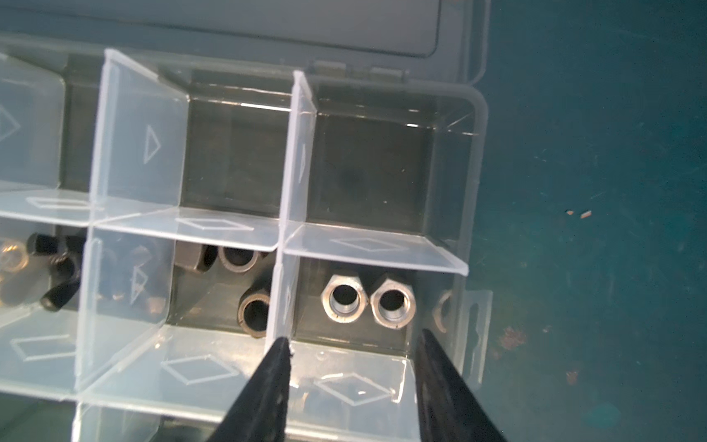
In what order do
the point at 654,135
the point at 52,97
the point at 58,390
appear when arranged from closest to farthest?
the point at 58,390 < the point at 52,97 < the point at 654,135

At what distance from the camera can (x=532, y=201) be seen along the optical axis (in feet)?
0.536

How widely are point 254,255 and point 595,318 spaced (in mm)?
197

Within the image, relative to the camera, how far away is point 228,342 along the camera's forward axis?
0.506ft

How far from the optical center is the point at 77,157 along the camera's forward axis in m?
0.151

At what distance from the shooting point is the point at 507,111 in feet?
0.516

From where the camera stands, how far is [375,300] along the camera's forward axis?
0.500 feet

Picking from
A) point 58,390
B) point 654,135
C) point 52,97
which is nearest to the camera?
point 58,390

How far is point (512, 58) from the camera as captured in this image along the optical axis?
15.4 centimetres

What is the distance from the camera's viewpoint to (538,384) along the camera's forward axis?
0.572 feet

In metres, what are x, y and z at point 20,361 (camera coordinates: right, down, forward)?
(-0.143, 0.056, 0.115)

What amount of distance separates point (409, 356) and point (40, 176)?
228 millimetres

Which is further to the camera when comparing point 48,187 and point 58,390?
point 48,187

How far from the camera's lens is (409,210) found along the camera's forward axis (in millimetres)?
161

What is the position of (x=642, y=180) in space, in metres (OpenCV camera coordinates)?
(0.162, -0.022, 0.165)

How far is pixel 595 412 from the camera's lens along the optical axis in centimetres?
17.7

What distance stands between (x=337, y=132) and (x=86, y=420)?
16.5 centimetres

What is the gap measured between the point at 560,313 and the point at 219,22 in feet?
0.813

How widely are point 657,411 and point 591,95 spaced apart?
176mm

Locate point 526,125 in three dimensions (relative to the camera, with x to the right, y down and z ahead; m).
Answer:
(0.096, -0.050, 0.159)

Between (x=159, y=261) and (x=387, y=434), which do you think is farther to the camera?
(x=159, y=261)

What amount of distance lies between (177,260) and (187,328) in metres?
0.047

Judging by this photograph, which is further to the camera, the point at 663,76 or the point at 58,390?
the point at 663,76
